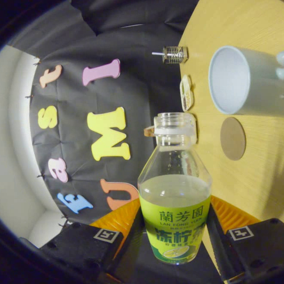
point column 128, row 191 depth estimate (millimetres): 957
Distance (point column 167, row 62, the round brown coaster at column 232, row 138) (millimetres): 498
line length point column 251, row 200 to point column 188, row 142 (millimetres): 202
